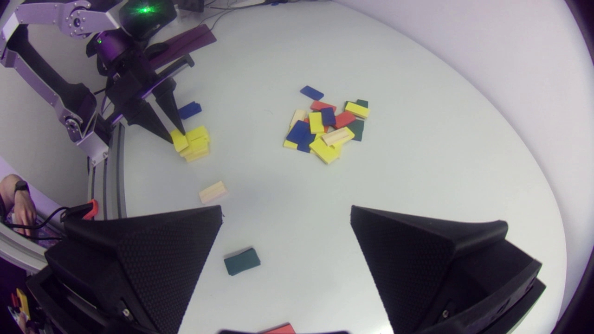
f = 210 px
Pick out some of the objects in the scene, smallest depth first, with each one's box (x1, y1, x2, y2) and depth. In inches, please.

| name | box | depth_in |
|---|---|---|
| dark green block | [224, 248, 260, 276] | 9.1 |
| blue block | [297, 133, 316, 153] | 12.7 |
| blue block | [286, 120, 310, 144] | 13.2 |
| dark green block | [346, 119, 364, 141] | 13.2 |
| blue block | [320, 107, 336, 126] | 13.3 |
| red block | [334, 111, 355, 129] | 13.5 |
| blue block | [178, 102, 202, 120] | 15.1 |
| blue block | [300, 86, 324, 101] | 15.5 |

